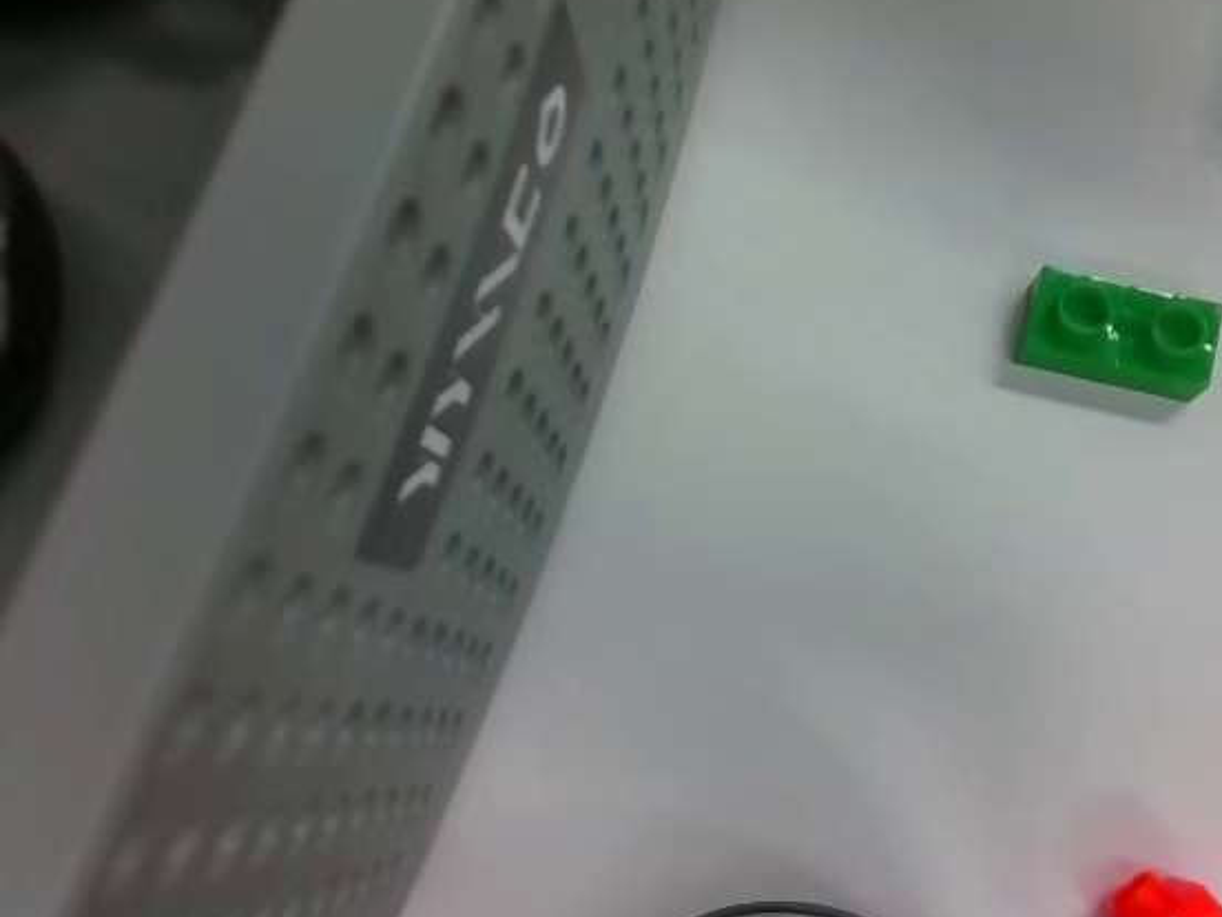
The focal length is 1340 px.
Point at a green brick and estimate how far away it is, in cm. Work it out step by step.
Position in the image: (1090, 328)
Edge pixels: (1026, 315), (1215, 355)
Apparent size = sqrt((1215 - 1026)^2 + (355 - 315)^2) = 193 px
Actual size ≈ 3.2 cm
Distance = focal length * actual size / apparent size = 1340 * 3.2 / 193 = 22.2 cm
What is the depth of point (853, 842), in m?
0.222
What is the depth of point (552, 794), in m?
0.224
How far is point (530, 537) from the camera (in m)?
0.206
